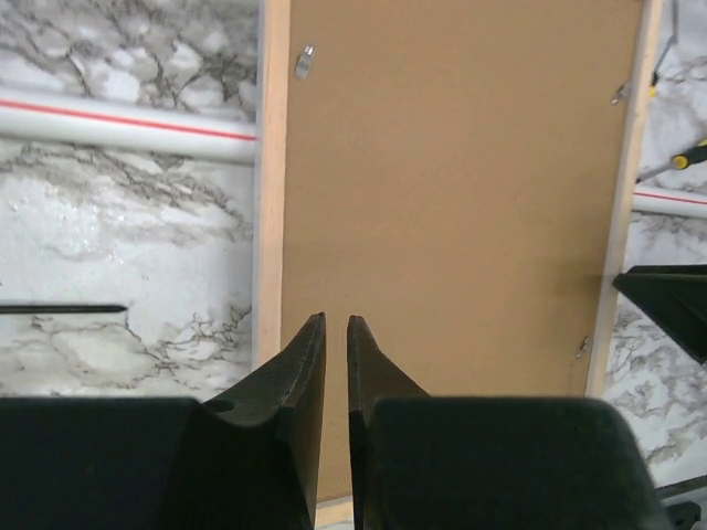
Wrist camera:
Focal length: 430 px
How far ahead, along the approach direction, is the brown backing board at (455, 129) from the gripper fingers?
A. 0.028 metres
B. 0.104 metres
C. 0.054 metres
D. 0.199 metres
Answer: D
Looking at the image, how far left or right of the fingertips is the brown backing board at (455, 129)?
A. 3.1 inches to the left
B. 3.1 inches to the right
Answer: B
